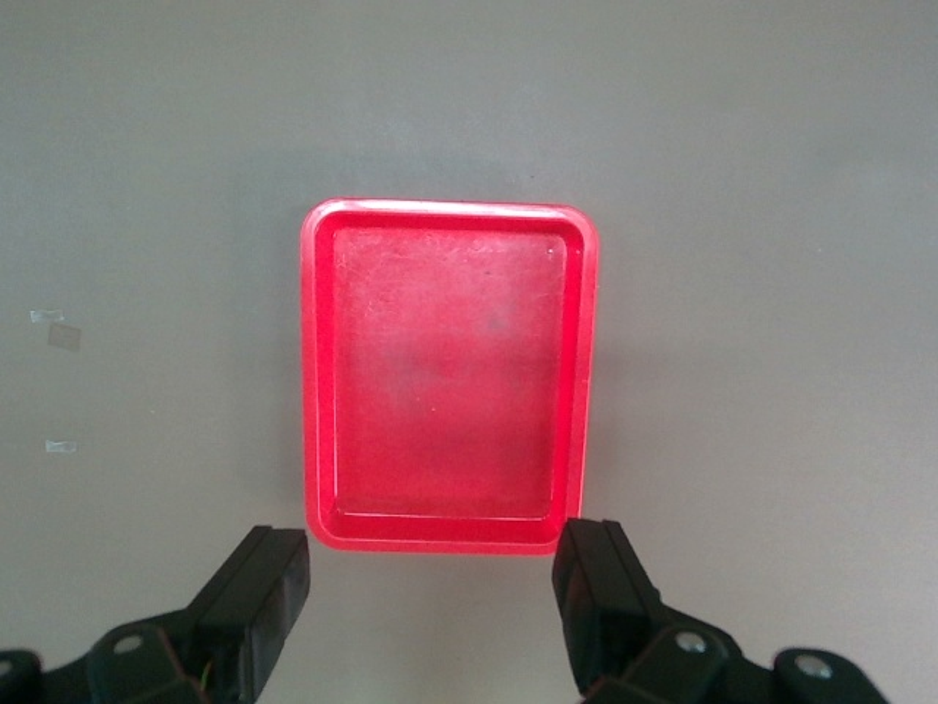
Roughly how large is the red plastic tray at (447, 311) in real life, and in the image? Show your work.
Physical size ≈ 32.8 cm
Edge pixels: (439, 550), (450, 203)
Size in pixels = √((450 - 439)² + (550 - 203)²) = 347 px
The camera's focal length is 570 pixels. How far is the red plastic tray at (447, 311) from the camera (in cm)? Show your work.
Distance = focal length × physical size / size in pixels = 570 × 32.8 / 347 = 53.9 cm
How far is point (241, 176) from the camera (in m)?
0.519
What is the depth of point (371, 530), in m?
0.558
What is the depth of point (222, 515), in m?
0.576
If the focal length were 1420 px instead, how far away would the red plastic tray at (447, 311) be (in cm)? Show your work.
Distance = focal length × physical size / size in pixels = 1420 × 32.8 / 347 = 134.2 cm
